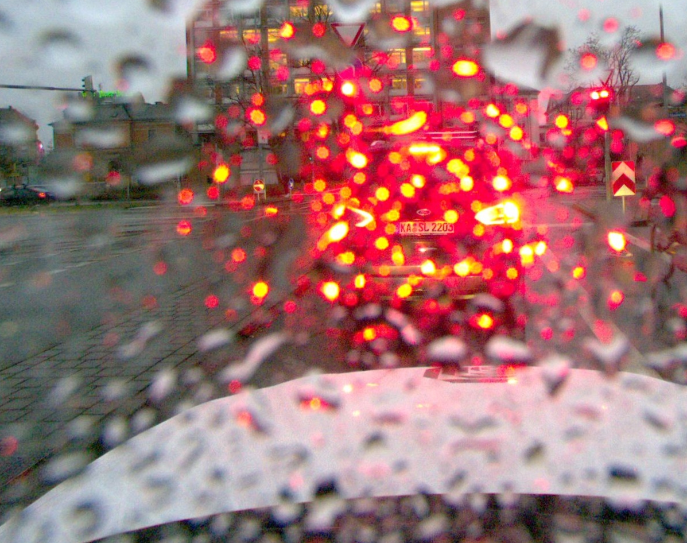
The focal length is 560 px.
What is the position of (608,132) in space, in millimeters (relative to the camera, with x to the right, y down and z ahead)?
(5848, -2901, 11211)

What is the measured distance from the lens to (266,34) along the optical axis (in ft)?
39.7

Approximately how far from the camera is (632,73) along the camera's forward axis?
13217 millimetres

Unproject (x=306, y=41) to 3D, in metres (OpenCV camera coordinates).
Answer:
(-0.84, -5.03, 12.23)

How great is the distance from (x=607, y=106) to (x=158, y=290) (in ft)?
31.0

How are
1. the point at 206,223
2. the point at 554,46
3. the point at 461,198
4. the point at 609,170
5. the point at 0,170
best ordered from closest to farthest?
the point at 461,198, the point at 609,170, the point at 554,46, the point at 206,223, the point at 0,170

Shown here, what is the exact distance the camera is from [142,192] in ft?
214

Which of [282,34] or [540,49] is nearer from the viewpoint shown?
[282,34]

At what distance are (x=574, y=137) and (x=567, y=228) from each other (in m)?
2.03

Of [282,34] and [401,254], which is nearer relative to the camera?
[401,254]

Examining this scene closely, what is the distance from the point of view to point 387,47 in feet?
40.0

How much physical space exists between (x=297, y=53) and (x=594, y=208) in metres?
7.54

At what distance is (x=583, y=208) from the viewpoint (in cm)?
1171

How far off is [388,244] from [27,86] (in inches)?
994

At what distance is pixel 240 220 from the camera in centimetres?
3026

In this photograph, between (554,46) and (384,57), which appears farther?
(554,46)

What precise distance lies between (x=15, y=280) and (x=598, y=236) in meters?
10.5

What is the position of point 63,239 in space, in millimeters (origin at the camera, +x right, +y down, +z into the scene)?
(-25241, -3486, 59089)

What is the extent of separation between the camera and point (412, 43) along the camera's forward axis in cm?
1212

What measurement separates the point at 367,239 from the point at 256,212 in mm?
25968

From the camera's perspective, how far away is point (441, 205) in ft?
15.7

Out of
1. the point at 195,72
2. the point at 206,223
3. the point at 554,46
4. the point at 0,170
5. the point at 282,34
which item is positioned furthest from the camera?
the point at 195,72

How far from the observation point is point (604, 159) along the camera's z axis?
11.4 meters
